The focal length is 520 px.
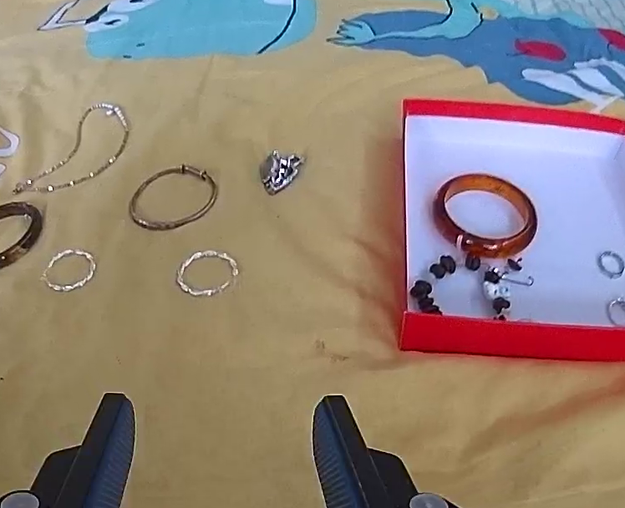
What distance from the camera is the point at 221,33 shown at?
23.15 inches

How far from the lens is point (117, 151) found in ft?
1.445

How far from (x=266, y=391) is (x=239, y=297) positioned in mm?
69

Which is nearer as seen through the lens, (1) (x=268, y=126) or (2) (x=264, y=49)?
(1) (x=268, y=126)

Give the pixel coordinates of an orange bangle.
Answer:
(485,217)

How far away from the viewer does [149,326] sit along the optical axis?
306 mm

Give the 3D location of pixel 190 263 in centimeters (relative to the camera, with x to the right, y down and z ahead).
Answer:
(-8.2, 0.6, 34.2)

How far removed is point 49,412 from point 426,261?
0.821 feet

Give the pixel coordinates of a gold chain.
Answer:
[78, 154]

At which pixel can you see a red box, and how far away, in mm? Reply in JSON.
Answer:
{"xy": [546, 336], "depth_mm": 262}

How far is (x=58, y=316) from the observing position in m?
0.312

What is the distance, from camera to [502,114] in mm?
392

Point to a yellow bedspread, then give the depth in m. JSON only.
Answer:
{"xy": [212, 376], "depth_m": 0.280}

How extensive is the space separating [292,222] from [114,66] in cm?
35.3

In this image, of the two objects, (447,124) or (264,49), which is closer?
(447,124)

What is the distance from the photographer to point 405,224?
343 mm

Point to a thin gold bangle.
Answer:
(172,198)

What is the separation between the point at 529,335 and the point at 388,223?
0.129 metres

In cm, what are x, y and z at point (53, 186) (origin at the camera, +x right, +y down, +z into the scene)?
(-22.7, -6.2, 41.5)

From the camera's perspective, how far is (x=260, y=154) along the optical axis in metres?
0.421

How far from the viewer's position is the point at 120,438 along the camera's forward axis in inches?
3.80

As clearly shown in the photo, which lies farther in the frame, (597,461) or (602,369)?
(602,369)

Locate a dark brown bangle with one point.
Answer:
(3, 236)
